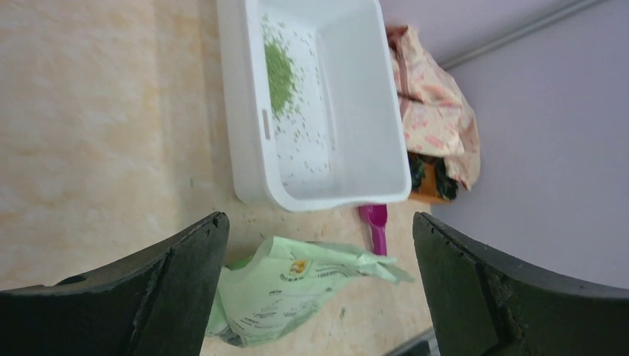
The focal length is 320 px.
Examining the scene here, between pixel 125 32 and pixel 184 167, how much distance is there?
7.91 inches

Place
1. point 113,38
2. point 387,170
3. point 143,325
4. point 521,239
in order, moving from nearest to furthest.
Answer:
1. point 143,325
2. point 113,38
3. point 387,170
4. point 521,239

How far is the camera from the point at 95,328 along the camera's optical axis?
2.43 inches

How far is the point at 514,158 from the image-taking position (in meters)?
0.839

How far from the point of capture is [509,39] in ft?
2.758

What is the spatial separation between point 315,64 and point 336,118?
0.125 meters

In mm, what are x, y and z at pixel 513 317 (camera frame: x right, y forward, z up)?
(44, 72, -31)

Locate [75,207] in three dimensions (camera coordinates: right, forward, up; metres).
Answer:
(-0.281, 0.365, -0.034)

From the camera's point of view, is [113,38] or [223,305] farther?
[113,38]

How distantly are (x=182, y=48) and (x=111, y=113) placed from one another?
153mm

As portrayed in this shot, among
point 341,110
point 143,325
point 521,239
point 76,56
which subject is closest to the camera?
point 143,325

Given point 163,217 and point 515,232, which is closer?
point 163,217

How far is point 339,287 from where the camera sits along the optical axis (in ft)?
1.381

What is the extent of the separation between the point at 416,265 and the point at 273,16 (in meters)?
0.667

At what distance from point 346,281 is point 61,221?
0.341 metres

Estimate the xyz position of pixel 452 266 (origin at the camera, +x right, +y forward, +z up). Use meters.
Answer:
(0.043, 0.104, -0.029)

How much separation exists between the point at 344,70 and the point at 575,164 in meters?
0.590

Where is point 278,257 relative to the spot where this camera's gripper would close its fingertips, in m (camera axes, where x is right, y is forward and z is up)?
(-0.038, 0.144, -0.054)

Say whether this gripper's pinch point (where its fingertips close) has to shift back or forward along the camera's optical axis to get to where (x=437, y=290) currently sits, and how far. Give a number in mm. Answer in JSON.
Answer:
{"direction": "back", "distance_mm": 32}

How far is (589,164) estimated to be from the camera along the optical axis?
72.9 cm

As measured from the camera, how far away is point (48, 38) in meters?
0.378

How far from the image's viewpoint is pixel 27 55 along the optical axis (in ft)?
1.183

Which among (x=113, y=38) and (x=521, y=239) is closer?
(x=113, y=38)

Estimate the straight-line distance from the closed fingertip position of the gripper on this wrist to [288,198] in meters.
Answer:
0.244

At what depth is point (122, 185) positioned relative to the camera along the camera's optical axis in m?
0.402

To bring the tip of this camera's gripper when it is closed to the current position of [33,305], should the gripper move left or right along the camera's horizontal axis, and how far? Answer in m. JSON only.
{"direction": "left", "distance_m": 0.044}

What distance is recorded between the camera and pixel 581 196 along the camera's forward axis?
0.736m
